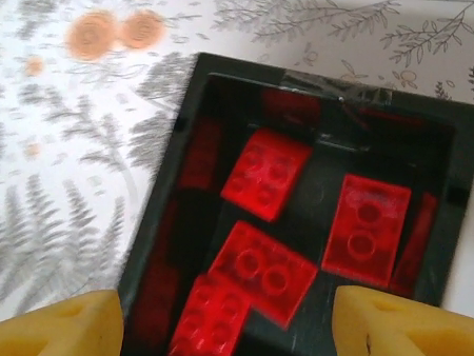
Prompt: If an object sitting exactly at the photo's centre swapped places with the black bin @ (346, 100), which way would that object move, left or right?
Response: right

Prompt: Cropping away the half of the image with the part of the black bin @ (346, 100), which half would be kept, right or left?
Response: left

